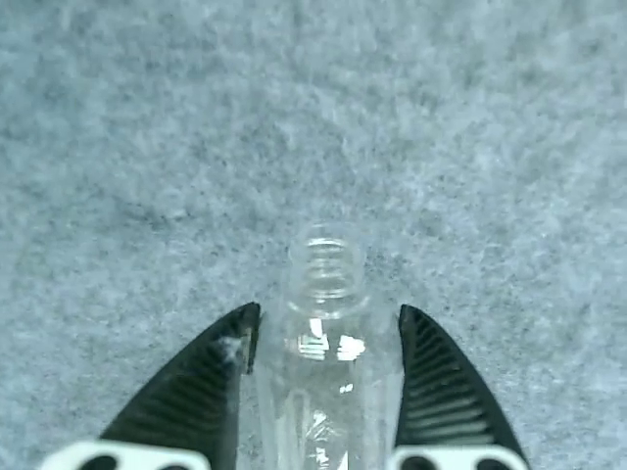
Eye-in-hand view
The picture puts the uncapped bottle @ (327,262) at a depth of 0.130 m.
The distance between the lens and pixel (510,322) is 0.138 m.
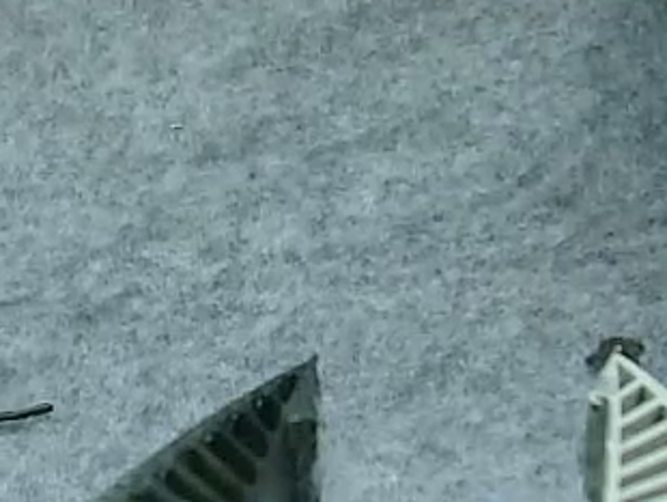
The picture puts pixel (459,169) at a depth of 0.214 m.
The distance between the lens and pixel (560,257) is 0.204 m.
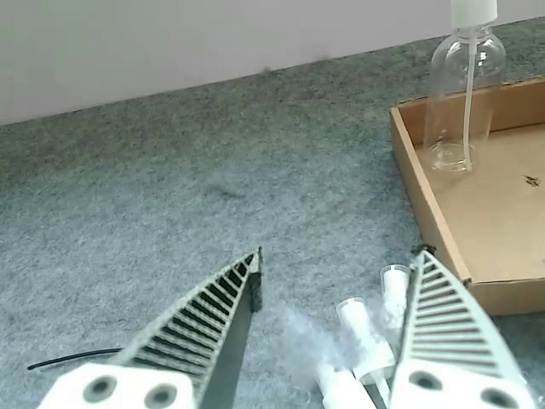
The picture puts the spray tops @ (361,329) at a depth of 0.206 m.
The distance between the lens and pixel (499,71) is 0.230 m.
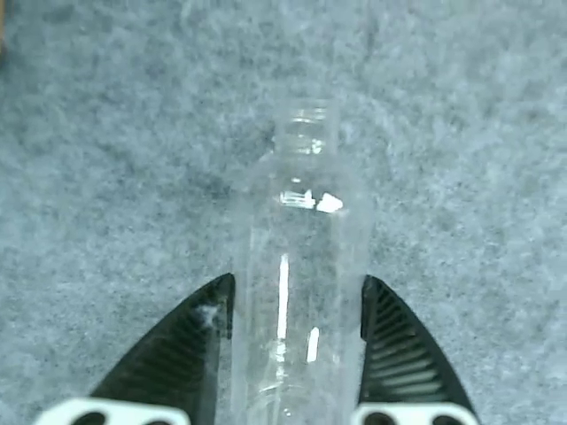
The picture puts pixel (517,305) at a depth of 0.148 m.
The distance between the lens and pixel (90,291) is 0.144 m.
